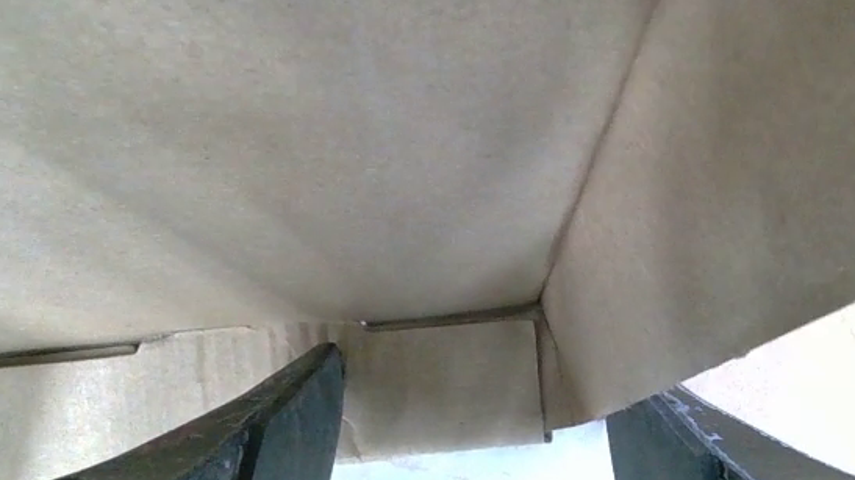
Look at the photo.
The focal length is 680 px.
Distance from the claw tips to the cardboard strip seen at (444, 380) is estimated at 0.9 cm.
